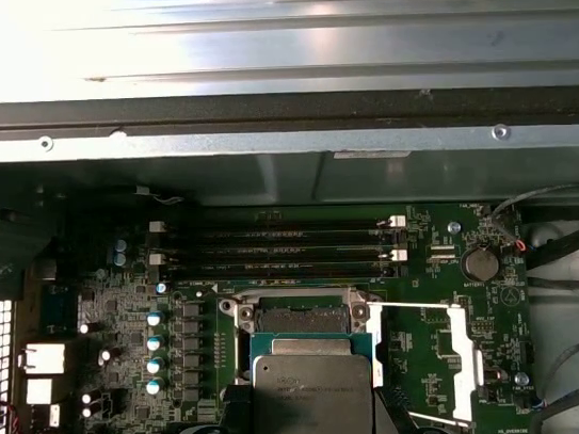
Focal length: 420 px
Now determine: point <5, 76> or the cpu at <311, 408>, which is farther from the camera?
Point <5, 76>

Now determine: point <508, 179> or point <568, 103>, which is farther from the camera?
Point <508, 179>

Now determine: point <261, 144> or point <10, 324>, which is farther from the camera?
Point <10, 324>

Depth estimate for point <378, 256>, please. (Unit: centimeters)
26.6 cm

